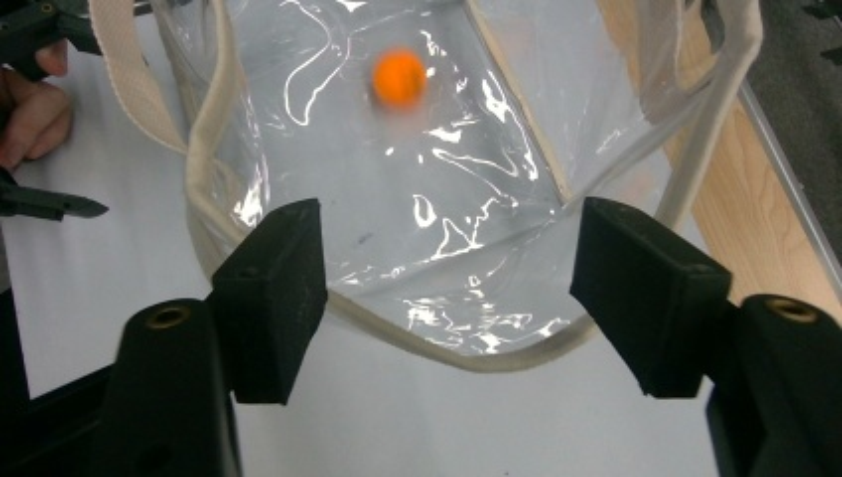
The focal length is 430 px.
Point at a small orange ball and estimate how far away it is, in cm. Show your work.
Position in the image: (398, 78)
Edges: (374, 78), (425, 78)
Size in pixels = 425 - 374 = 51 px
True size ≈ 4.1 cm
Distance from the camera = focal length · true size / size in pixels = 430 · 4.1 / 51 = 34.6 cm
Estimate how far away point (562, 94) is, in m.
0.35
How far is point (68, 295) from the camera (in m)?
0.30
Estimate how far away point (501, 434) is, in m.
0.30
